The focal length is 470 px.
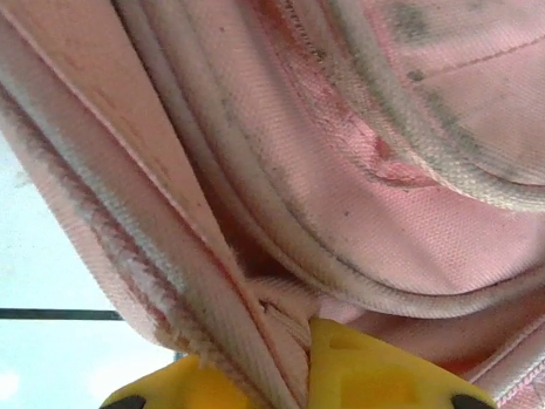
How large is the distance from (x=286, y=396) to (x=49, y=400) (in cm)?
14.8

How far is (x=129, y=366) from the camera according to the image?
18.6 centimetres

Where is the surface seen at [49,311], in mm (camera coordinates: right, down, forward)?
(-82, 39, 173)

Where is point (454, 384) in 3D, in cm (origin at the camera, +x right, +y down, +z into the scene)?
(2.7, 2.6, 6.9)

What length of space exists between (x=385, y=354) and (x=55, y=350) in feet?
0.470

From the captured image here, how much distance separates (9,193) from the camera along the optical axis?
16.2cm

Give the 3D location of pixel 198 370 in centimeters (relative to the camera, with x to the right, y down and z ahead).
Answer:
(-1.1, 2.6, 7.4)

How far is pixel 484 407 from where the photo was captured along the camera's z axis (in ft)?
0.208

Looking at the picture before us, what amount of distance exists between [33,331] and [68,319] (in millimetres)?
12

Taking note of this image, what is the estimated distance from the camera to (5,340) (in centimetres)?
17.0

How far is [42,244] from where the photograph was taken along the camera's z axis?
0.168 m

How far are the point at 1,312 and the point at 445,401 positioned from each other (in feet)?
0.523

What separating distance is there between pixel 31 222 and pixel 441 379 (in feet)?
0.487

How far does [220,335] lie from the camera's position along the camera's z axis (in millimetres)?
72

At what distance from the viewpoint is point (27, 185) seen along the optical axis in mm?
164

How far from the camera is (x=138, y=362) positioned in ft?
0.613

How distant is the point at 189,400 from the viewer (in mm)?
72

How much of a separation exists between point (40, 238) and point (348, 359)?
13.3 centimetres
